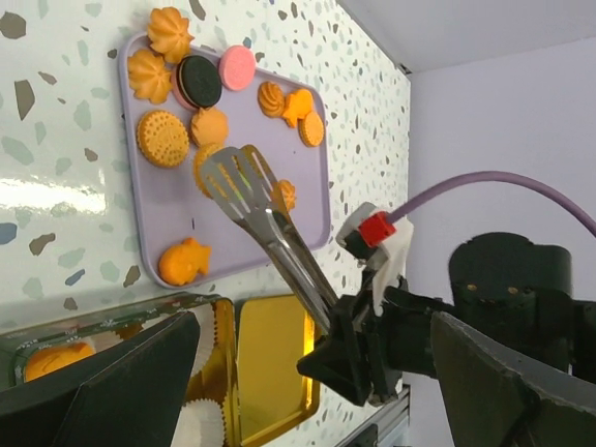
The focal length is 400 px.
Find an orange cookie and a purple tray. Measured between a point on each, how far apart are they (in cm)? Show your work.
Orange cookie: pixel (164, 140), depth ≈ 34.5 cm
Purple tray: pixel (175, 212), depth ≈ 36.9 cm
Offset across the image ≈ 6.0 cm
Depth offset = 36.9 - 34.5 = 2.4 cm
Straight-line distance = sqrt(offset across the image^2 + depth offset^2) = sqrt(6.0^2 + 2.4^2) = 6.5 cm
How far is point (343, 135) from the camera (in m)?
0.647
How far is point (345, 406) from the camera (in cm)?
67.9
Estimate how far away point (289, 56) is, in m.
0.518
